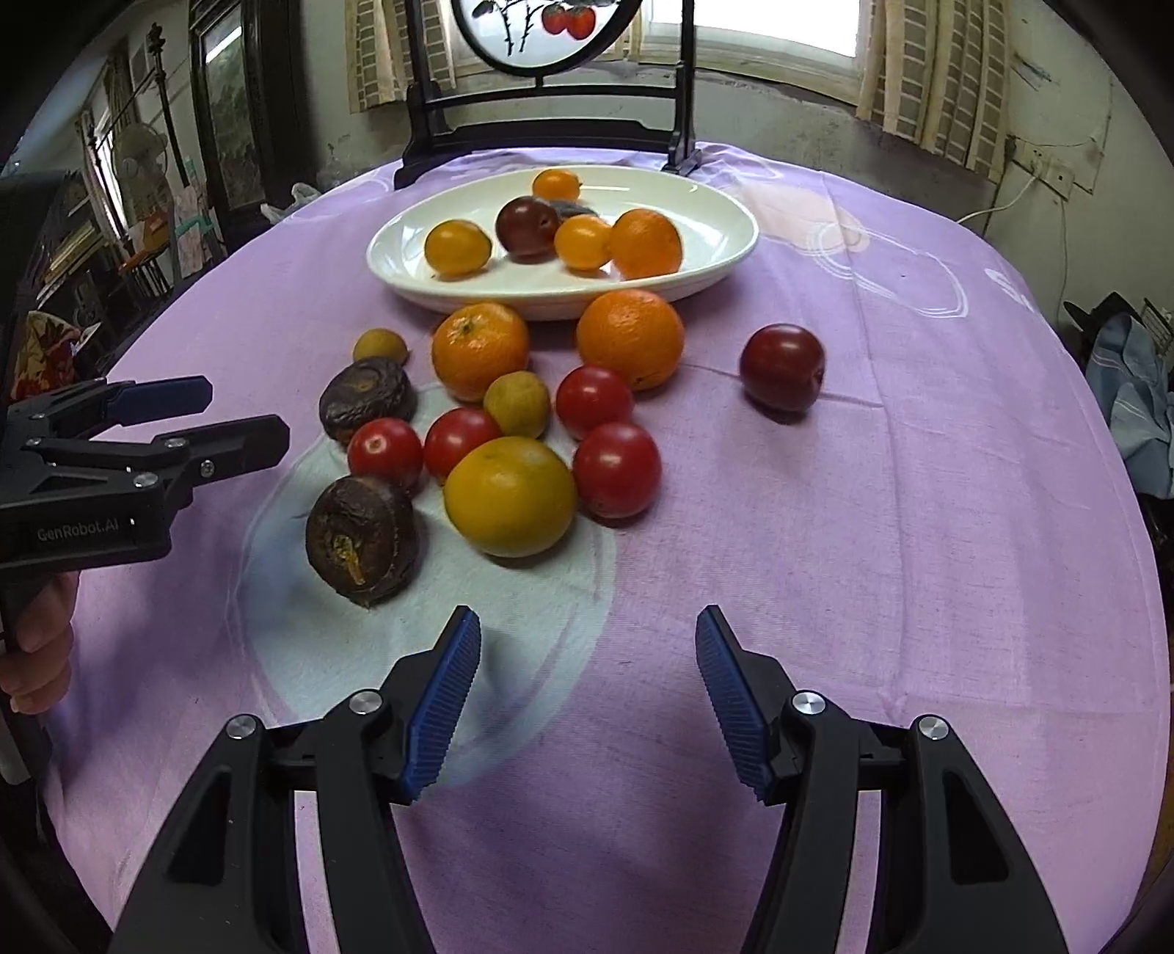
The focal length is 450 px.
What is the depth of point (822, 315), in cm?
23.3
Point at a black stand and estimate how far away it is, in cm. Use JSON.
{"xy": [434, 144], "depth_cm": 44.5}
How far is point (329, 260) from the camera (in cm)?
30.2
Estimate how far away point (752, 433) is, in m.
0.180
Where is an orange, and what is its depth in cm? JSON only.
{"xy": [629, 332], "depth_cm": 16.7}
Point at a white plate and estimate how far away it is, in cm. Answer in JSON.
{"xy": [719, 230], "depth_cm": 26.7}
